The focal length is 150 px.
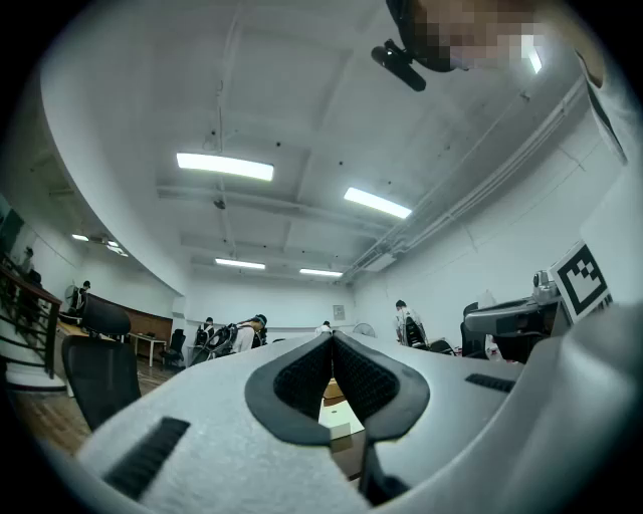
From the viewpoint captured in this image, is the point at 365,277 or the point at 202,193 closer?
the point at 202,193

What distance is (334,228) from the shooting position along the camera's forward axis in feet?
11.682

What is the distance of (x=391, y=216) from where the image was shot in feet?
11.149

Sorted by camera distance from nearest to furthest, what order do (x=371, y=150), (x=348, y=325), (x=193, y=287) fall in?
(x=371, y=150)
(x=193, y=287)
(x=348, y=325)

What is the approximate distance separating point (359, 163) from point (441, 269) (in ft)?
8.788

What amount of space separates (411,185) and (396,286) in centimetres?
253.4

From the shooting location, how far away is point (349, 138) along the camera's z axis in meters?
1.954

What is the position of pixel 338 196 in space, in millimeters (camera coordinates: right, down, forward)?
(205, -1221, 2891)

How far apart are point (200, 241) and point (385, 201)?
4.349 m

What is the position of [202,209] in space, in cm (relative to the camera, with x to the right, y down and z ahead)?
(-263.0, -101.7, 258.6)

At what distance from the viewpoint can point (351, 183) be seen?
2656mm

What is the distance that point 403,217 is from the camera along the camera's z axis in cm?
236.2

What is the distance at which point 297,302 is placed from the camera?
15.648 ft

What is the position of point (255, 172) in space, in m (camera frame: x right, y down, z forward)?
(-0.819, -0.975, 1.504)

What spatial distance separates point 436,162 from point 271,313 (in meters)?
5.562

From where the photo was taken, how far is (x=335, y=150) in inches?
83.29

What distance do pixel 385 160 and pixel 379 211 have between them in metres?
1.199

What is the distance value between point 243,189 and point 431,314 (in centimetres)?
460.0

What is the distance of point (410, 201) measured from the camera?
3.056m

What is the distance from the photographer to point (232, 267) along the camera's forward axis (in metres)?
4.151

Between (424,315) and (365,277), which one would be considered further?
(365,277)

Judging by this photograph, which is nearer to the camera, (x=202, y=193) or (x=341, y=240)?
(x=202, y=193)

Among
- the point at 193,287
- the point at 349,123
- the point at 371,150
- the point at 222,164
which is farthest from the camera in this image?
the point at 193,287
